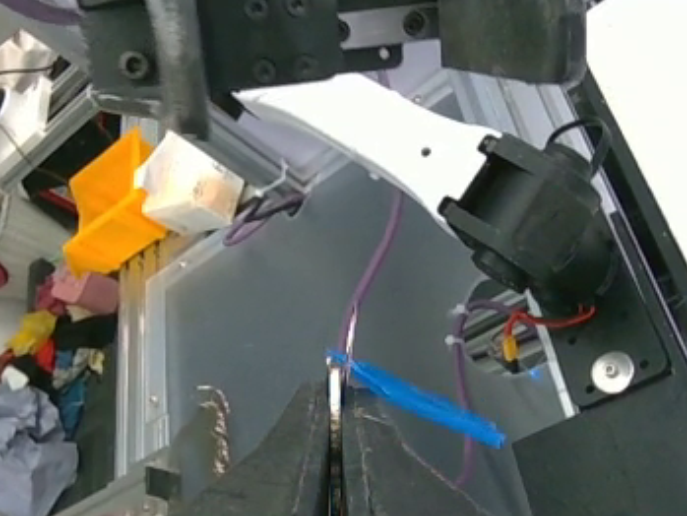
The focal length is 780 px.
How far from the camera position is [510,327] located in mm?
567

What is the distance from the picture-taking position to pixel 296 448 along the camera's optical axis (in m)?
0.107

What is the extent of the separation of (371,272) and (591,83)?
247 millimetres

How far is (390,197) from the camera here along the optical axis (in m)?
0.742

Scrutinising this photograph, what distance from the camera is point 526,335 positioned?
573mm

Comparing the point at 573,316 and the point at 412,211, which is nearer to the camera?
the point at 573,316

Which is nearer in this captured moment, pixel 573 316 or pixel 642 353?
pixel 642 353

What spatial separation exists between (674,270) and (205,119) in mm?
486

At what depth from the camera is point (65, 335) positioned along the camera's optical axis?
8.234 feet

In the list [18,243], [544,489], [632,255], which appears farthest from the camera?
[18,243]

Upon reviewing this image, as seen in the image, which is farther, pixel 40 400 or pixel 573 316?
pixel 40 400

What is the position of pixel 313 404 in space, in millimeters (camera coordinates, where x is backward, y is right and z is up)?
(-130, -5, -25)

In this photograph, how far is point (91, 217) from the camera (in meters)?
1.004

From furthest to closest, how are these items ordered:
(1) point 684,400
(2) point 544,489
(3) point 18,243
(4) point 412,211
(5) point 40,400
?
(3) point 18,243 > (5) point 40,400 > (4) point 412,211 > (2) point 544,489 > (1) point 684,400

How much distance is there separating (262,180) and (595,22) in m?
0.365

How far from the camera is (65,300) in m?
2.495

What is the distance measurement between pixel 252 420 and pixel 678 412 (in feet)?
1.295

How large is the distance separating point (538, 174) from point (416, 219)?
251 mm

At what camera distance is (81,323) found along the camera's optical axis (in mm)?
2533

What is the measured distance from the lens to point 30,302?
8.768 feet

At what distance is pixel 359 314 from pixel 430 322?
81 mm

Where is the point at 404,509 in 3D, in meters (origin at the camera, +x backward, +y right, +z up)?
(-0.085, 0.007, -0.028)

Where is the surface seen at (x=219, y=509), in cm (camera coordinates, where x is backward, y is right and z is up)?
(-8.5, -1.4, -2.8)
